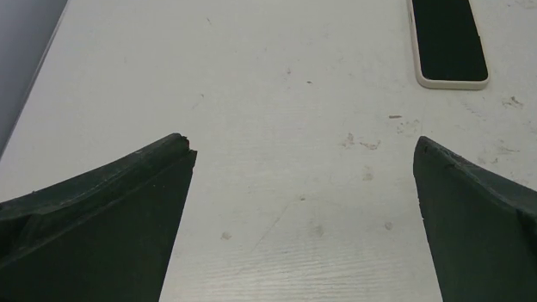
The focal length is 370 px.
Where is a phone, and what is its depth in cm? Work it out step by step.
Position in the image: (449, 57)
Edges: (412, 43), (479, 35)
Size in the image = sqrt((479 - 412)**2 + (43 - 35)**2) = 67 px
Real size ~ 7.6 cm
Distance from the camera = focal length * real size / size in the image = 370 * 7.6 / 67 = 42.0 cm
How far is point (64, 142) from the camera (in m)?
0.37
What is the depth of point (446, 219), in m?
0.11
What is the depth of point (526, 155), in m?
0.34
